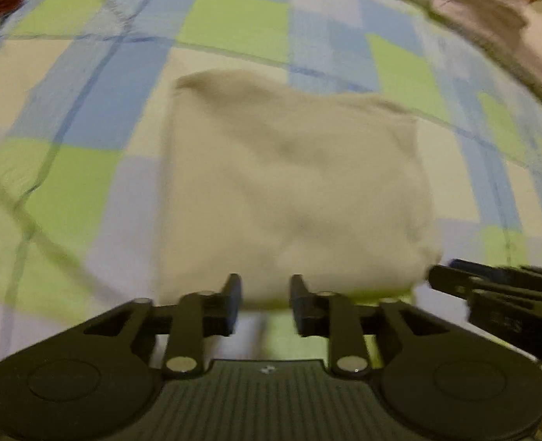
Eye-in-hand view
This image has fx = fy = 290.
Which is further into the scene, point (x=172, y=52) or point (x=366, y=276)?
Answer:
point (x=172, y=52)
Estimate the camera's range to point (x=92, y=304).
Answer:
~19.1 cm
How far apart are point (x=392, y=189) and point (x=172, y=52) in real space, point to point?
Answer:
~29.2 cm
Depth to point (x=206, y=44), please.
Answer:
~31.6 cm
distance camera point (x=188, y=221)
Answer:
~19.5 cm
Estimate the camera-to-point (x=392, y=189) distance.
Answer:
~23.6 cm
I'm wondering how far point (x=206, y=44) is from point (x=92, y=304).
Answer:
~31.9 cm
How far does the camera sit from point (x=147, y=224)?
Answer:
~22.4 cm
